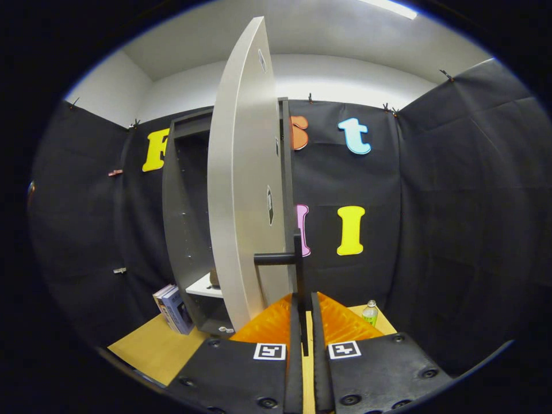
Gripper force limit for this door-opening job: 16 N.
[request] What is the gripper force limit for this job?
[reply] The gripper force limit is 16 N.
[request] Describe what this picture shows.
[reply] A fisheye view shows a gripper at the handle of an open cabinet door, with colourful letters on black fabric behind it.
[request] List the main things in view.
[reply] Open cabinet, gripper, wall letters, black curtains, book-like items, small bottle.
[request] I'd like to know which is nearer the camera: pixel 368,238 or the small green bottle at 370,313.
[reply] small green bottle at 370,313
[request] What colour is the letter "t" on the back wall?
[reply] The letter "t" is light blue.
